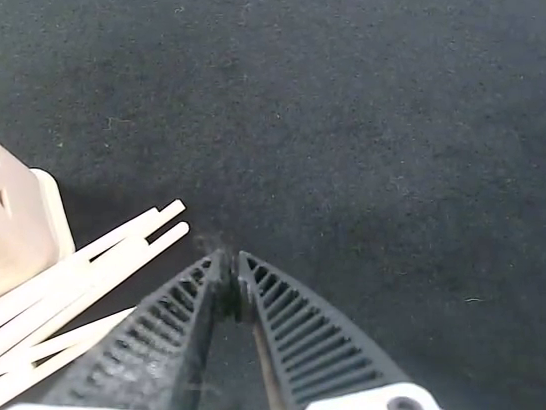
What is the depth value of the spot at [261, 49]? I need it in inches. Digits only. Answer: 9.7
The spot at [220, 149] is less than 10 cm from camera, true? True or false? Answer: false
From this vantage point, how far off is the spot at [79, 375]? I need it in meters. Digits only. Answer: 0.086
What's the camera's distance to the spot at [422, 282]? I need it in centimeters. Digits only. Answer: 18.3
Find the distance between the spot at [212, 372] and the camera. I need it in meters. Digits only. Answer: 0.182
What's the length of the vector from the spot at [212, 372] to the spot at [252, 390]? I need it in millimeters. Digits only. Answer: 18
